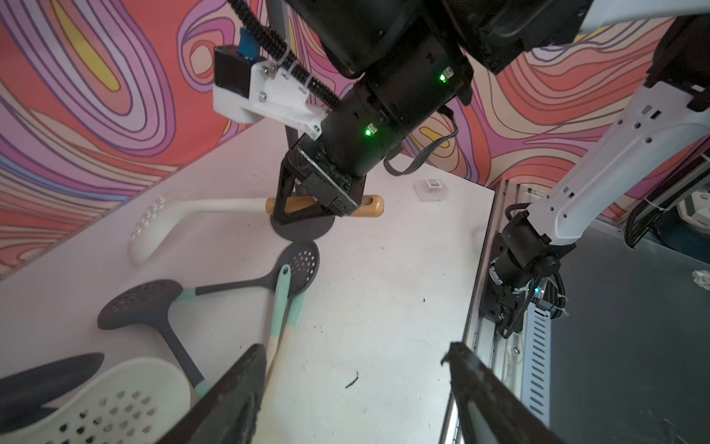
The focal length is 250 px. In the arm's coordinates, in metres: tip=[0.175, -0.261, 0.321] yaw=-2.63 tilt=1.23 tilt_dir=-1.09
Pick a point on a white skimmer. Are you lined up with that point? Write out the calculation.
White skimmer: pixel (161, 226)
Going straight down, the gripper lands at: (335, 437)
Offset right in the image ≈ -0.220 m
Offset up in the image ≈ 0.166 m
Image right, in the arm's axes = (cos(yaw), sin(yaw)) = (cos(-2.63), sin(-2.63)) = (-0.872, -0.490)
Image up, in the arm's axes = (-sin(yaw), cos(yaw)) = (0.490, -0.872)
Move = offset right × image right + offset up × image up = -0.220 × (-0.872, -0.490) + 0.166 × (0.490, -0.872) = (0.273, -0.037) m
New position = tip + move = (0.175, -0.261) + (0.273, -0.037) = (0.448, -0.298) m
Distance to move = √(0.273² + (-0.037)²) = 0.275 m
Lined up (within 0.02 m)? 0.275 ≥ 0.02, so no
